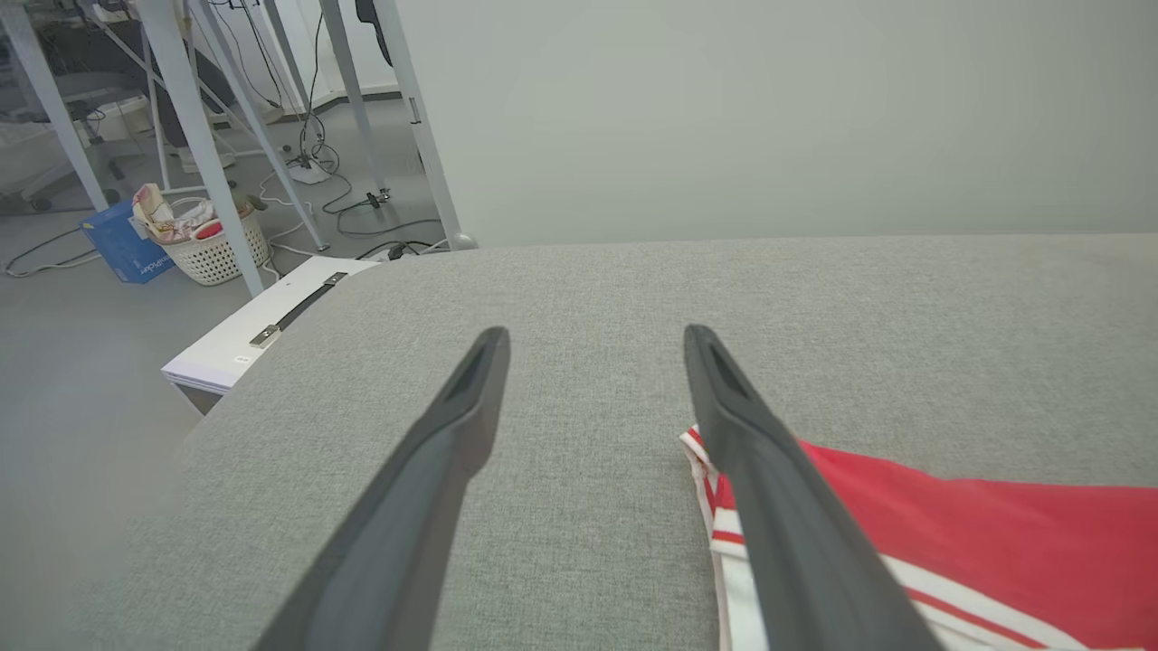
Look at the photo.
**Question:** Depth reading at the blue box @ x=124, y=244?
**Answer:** 121.2 cm.

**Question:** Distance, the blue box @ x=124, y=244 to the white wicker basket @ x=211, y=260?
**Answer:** 32.2 cm.

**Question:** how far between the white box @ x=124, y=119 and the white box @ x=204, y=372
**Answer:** 211.7 cm.

